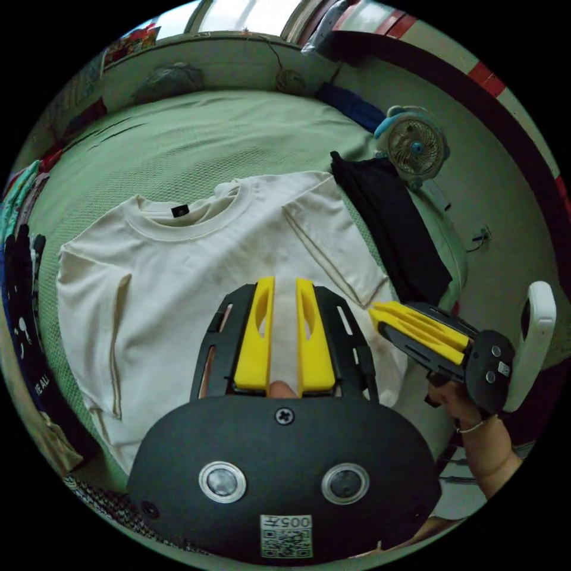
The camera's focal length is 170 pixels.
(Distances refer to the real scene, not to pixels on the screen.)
The distance separating point <237, 193> and point <338, 434> is roughly 0.317 meters.
Point <237, 193> has a depth from the camera of 0.250 meters.
In the real scene, point <224, 259> and point <289, 201> are separated by 0.152 meters, point to point.
Of point <338, 434> and point <279, 374>, the shallower in depth is point <338, 434>.
